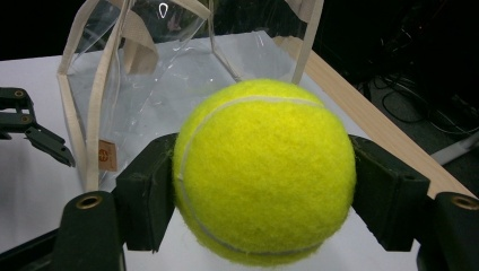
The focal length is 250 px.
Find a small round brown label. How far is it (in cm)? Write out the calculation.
Position in the image: (106, 155)
Endpoints: (107, 141), (107, 171)
Apparent span = 171 − 141 = 30 px
True span ≈ 3.1 cm
Distance = focal length × true span / apparent span = 250 × 3.1 / 30 = 25.8 cm
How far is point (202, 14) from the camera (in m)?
0.263
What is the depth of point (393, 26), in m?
1.505
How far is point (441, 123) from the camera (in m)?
1.486
